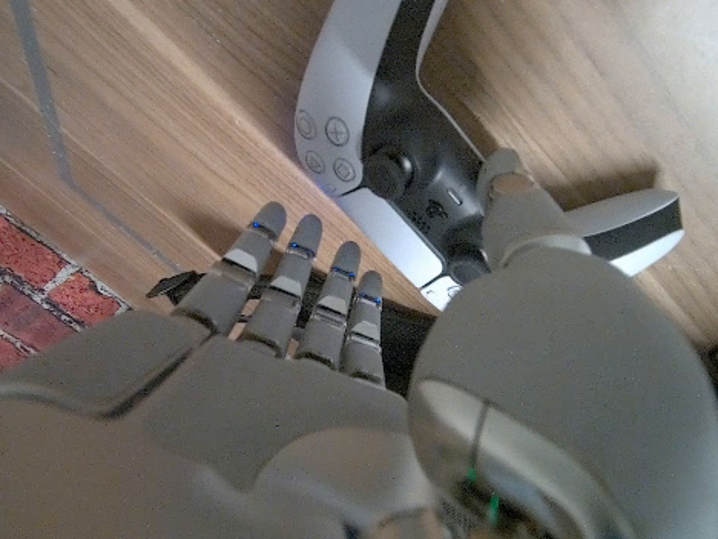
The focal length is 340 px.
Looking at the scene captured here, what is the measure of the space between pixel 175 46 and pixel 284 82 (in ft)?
0.250

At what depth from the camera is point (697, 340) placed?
17.7 cm

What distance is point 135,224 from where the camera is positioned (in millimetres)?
385

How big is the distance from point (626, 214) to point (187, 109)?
0.840ft

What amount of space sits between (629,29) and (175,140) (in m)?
0.272

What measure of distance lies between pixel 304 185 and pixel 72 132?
250 millimetres

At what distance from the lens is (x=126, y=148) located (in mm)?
295

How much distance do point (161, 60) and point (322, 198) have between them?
0.126 metres

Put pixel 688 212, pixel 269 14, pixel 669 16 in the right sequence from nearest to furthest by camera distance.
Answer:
pixel 669 16
pixel 688 212
pixel 269 14

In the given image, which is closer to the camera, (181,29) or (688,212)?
(688,212)

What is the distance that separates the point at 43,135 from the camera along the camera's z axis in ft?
1.135

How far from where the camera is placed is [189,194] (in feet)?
0.977

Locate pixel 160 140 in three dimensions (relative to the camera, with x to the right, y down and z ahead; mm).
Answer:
(-155, -93, 268)

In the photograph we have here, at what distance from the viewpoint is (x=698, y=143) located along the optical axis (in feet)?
0.423

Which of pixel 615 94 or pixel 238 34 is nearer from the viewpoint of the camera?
pixel 615 94

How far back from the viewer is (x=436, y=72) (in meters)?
0.152

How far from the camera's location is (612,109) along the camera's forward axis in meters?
0.134

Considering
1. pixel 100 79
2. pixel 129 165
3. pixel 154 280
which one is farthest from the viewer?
pixel 154 280

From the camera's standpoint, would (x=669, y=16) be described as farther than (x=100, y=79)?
No

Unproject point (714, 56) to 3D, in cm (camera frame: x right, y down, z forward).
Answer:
(11.6, -6.4, 11.4)

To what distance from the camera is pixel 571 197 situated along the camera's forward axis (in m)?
0.160

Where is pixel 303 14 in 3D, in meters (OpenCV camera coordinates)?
(-0.026, -0.110, 0.163)

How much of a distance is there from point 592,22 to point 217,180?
0.244 metres
